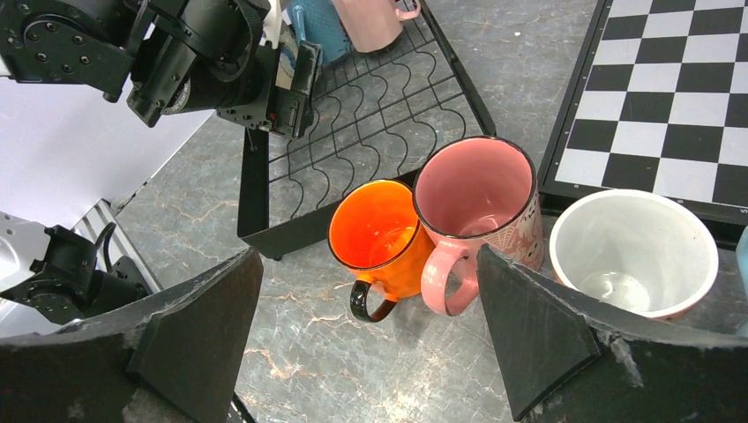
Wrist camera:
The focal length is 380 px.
1. Which sideways direction, left or right, would bring the gripper nearer to the coral-patterned cup at (476,184) as the camera sees it?
right
2. Is nudging the coral-patterned cup at (476,184) to the right in the camera frame the way to close the gap between it and the gripper?
no
